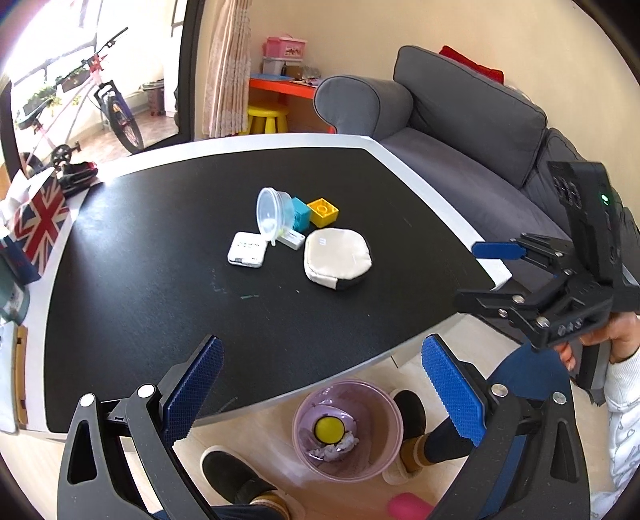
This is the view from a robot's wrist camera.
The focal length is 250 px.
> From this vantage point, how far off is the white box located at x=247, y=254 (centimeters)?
26.3 cm
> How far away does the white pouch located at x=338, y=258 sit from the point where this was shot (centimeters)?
27.2 cm
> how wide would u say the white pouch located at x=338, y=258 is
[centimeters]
7.6 cm
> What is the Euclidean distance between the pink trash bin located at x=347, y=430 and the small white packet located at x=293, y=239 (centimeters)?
52.0 cm
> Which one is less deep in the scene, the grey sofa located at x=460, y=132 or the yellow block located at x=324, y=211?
The yellow block
